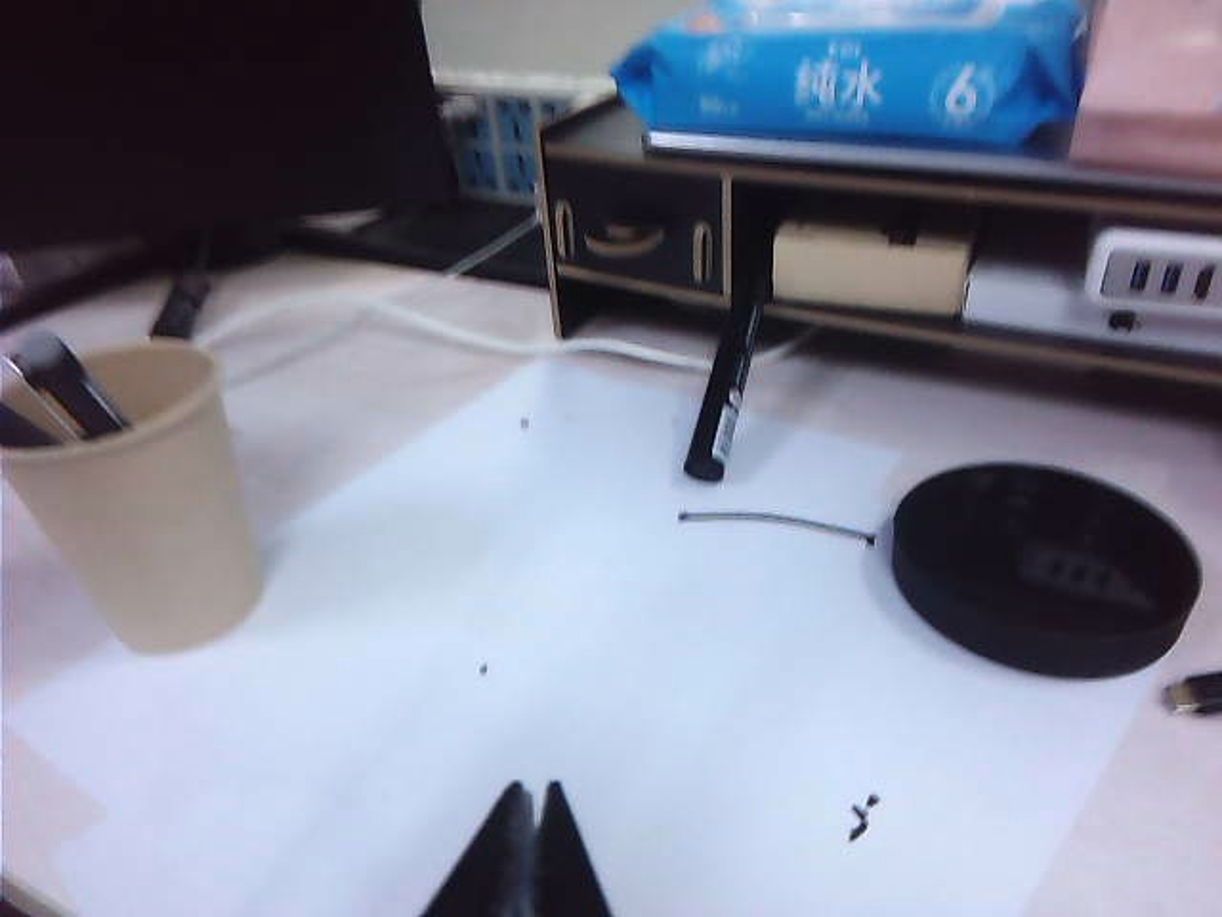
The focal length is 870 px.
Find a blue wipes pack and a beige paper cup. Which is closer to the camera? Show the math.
Blue wipes pack: at (961, 71), depth ≈ 35.6 cm
Beige paper cup: at (138, 505), depth ≈ 27.5 cm
Depths: 27.5 < 35.6
Closer: beige paper cup
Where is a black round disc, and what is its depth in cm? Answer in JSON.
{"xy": [1041, 568], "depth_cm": 31.6}
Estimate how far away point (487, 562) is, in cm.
34.6
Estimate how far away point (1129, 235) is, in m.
0.348
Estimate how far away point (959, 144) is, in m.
0.372
